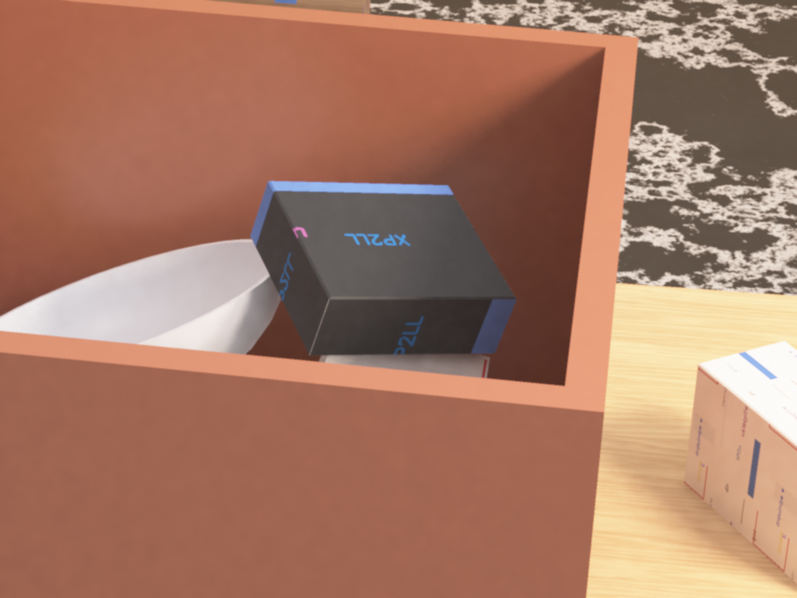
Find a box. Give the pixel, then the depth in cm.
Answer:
[380,269], 93.6 cm

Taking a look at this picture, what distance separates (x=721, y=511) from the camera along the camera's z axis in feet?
3.60

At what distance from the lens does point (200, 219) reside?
42.24 inches

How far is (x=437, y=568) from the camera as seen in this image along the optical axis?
79.7 centimetres

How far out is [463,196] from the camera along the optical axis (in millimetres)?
1051

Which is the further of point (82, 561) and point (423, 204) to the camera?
point (423, 204)

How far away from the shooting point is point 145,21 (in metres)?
1.03

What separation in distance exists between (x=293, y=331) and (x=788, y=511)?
23.6 centimetres

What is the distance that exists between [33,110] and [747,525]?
36.7 cm

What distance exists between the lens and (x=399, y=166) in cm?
104.8

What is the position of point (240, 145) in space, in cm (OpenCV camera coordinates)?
(-6.9, -6.7, 105.2)

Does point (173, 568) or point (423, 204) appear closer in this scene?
point (173, 568)

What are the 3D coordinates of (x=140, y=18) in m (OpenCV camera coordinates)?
(-0.110, -0.120, 1.028)

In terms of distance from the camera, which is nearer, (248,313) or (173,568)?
(173,568)

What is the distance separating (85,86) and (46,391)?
0.29 m

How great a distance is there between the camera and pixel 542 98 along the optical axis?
102.4cm

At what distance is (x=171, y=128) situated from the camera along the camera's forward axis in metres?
1.05

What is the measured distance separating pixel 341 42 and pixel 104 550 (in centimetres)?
29.7
